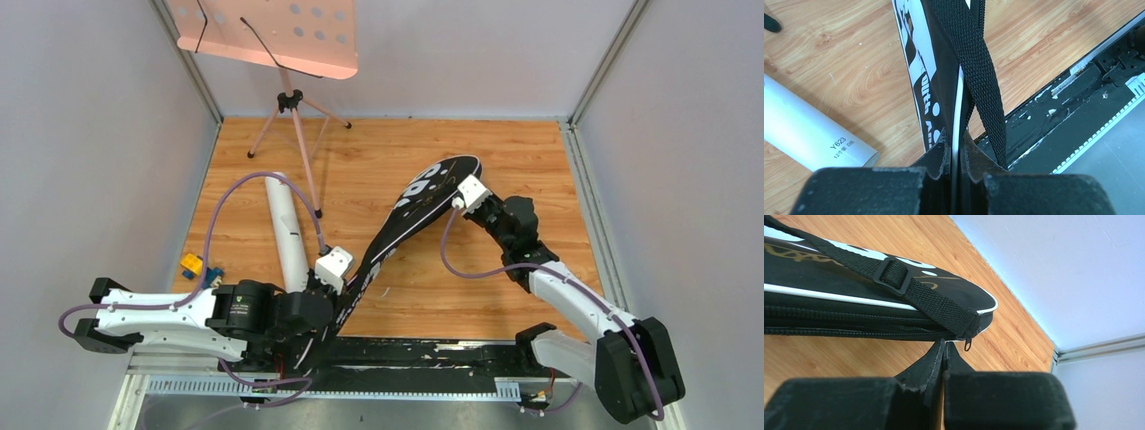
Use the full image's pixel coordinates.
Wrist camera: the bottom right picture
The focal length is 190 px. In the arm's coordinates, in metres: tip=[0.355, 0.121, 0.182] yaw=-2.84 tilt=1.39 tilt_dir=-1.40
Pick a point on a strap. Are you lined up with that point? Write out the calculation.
Strap: pixel (912, 291)
Spot straight below the gripper: (944, 344)
Gap right in the picture ≈ -0.040 m
Gap up in the picture ≈ 0.019 m
Picture right, in the arm's axes = (cos(yaw), sin(yaw)) = (cos(-2.84), sin(-2.84)) = (-0.955, -0.297)
Picture up, in the arm's axes = (-sin(yaw), cos(yaw)) = (0.297, -0.955)
Move = gap right × picture right + gap up × picture up = -0.040 × (-0.955, -0.297) + 0.019 × (0.297, -0.955) = (0.044, -0.006) m
Target = tip + move = (0.355, 0.121) + (0.044, -0.006) = (0.399, 0.115) m
Distance to move = √(0.044² + (-0.006)²) = 0.044 m
Lined up (within 0.02 m)? 0.044 ≥ 0.02, so no
